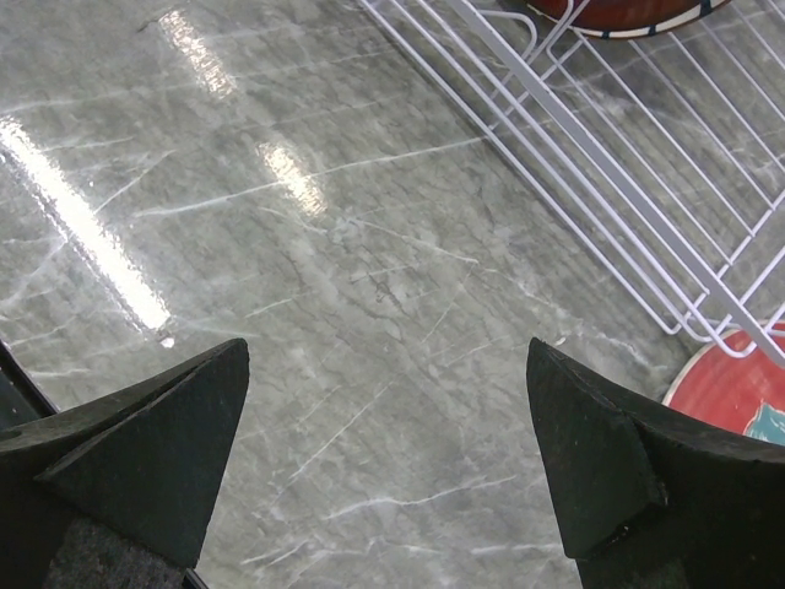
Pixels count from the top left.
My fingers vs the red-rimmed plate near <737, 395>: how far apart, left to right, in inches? 9.9 inches right, more or less.
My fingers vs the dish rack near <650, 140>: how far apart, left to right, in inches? 7.7 inches right, more or less.
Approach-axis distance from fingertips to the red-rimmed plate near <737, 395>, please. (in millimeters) The red-rimmed plate near <737, 395>: 87 millimeters.
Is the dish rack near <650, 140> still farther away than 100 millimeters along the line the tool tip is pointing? yes
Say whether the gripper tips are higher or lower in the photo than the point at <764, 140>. The gripper tips are lower in the photo.
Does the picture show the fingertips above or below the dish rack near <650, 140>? In the picture, the fingertips are below the dish rack near <650, 140>.
